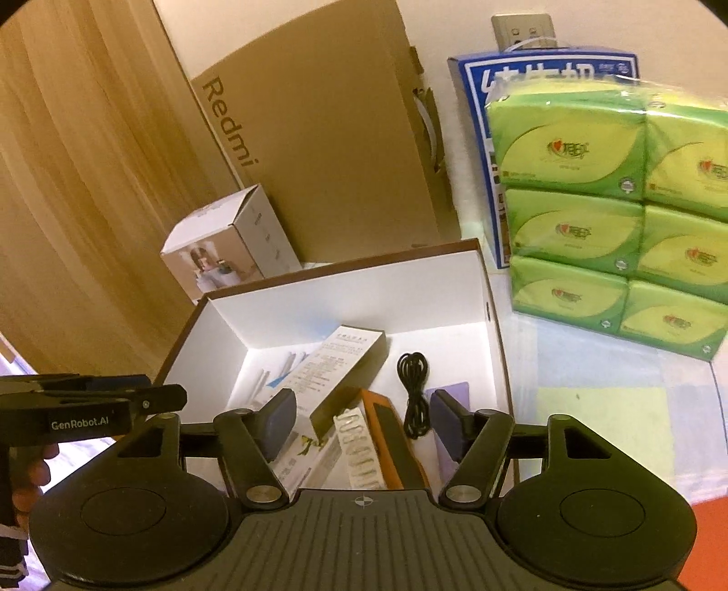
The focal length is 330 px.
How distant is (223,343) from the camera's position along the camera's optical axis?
43.2 cm

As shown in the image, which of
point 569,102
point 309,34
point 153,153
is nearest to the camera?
point 569,102

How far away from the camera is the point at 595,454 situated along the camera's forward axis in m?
0.07

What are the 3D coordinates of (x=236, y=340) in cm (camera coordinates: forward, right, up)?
(45.9, -17.9, -3.7)

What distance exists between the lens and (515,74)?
0.26 metres

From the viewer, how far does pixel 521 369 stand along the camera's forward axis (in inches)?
12.69

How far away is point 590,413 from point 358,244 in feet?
1.28

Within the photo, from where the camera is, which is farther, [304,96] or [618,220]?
[304,96]

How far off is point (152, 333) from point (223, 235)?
0.666 ft

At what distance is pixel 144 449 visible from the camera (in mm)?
68

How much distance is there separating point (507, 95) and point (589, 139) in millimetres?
75

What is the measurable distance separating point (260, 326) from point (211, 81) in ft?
1.21

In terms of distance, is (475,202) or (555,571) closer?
(555,571)

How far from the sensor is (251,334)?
45.4cm

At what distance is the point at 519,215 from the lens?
28.4 cm

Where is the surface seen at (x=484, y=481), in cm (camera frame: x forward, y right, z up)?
(6.1, 2.5, -3.4)

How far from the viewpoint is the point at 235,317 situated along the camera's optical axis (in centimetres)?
43.4

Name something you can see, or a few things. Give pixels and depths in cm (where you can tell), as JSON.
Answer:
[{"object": "coiled black cable", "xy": [412, 391]}, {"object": "orange-edged packet", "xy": [386, 437], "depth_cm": 29.2}]
